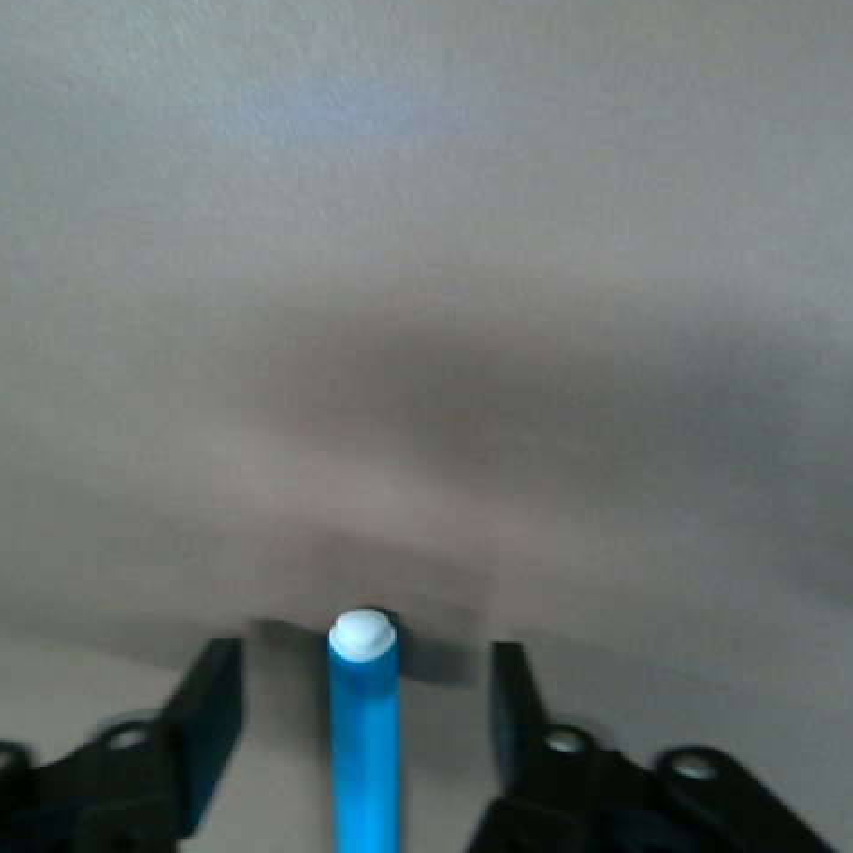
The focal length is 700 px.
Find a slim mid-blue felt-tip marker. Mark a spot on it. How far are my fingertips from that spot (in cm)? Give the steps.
Where the fingertips would meet: pixel (371, 677), depth ~ 16.4 cm
Slim mid-blue felt-tip marker: pixel (363, 636), depth ~ 15.3 cm
Ahead = object depth - fingertip depth = 15.3 - 16.4 = -1.1 cm
Right of the fingertips ~ -0.1 cm
Down from the fingertips ~ -1.3 cm
Total distance = sqrt(ahead**2 + right**2 + down**2) = sqrt((-1.1)**2 + (-0.1)**2 + (-1.3)**2) = 1.7 cm
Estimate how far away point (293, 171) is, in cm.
13.1
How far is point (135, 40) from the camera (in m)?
0.126
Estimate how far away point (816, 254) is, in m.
0.131
